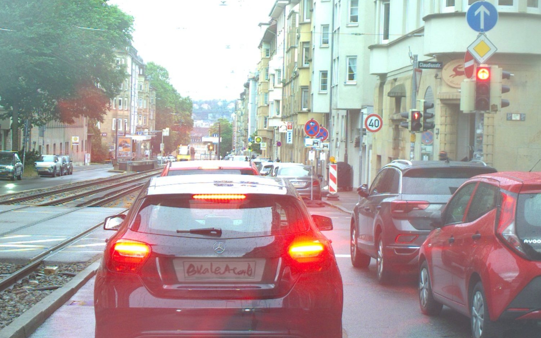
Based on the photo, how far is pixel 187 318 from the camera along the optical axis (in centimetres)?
835

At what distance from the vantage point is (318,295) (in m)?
8.44

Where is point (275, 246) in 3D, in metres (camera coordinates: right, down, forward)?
(0.04, 0.53, 8.42)

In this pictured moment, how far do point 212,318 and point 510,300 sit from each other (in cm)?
273

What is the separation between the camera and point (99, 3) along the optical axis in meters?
74.9

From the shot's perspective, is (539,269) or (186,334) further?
(539,269)

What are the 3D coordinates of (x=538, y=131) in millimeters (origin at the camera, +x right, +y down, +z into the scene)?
(7595, -1044, 35319)

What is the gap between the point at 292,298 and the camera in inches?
332

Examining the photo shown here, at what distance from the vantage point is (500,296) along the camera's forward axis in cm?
987

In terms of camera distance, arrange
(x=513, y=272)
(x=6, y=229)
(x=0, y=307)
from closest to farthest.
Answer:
(x=513, y=272), (x=0, y=307), (x=6, y=229)

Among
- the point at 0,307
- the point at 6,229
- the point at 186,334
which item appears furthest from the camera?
the point at 6,229

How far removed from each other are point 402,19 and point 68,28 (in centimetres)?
1848

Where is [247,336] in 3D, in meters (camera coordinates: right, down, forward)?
(-0.16, 1.12, 8.36)

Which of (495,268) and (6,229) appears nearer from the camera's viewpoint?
(495,268)

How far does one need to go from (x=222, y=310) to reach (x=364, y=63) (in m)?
50.5

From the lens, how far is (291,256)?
8456mm

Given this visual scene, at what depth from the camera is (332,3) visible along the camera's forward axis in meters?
73.7

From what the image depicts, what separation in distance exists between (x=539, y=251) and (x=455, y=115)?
26.6 metres

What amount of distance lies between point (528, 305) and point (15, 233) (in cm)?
1486

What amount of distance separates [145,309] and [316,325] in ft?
3.84

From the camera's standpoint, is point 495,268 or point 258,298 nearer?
point 258,298

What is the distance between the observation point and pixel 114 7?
75.4m

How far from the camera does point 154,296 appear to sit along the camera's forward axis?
8.36m
